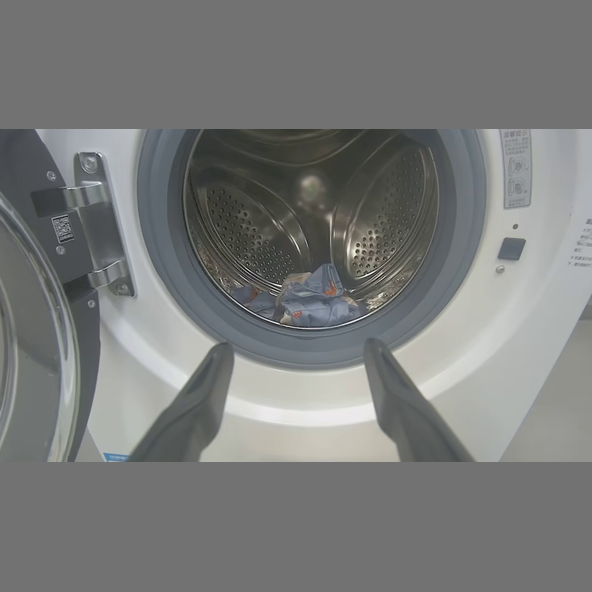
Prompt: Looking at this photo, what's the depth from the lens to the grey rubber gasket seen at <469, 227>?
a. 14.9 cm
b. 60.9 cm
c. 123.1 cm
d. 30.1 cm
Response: d.

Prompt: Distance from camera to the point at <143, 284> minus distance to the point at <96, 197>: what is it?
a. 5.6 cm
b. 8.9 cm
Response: a.

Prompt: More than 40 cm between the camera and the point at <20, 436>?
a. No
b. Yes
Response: a.

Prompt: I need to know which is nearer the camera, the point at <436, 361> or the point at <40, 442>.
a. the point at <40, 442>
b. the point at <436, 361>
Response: a.

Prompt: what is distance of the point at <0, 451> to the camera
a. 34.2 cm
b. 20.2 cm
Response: b.

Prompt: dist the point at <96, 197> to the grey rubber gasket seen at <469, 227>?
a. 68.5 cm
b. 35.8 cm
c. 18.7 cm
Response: b.

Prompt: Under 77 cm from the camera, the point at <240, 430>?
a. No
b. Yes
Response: b.

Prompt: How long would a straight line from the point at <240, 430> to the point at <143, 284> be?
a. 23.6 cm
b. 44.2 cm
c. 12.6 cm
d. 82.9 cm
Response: a.

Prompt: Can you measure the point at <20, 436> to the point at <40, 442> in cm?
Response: 2.0 cm

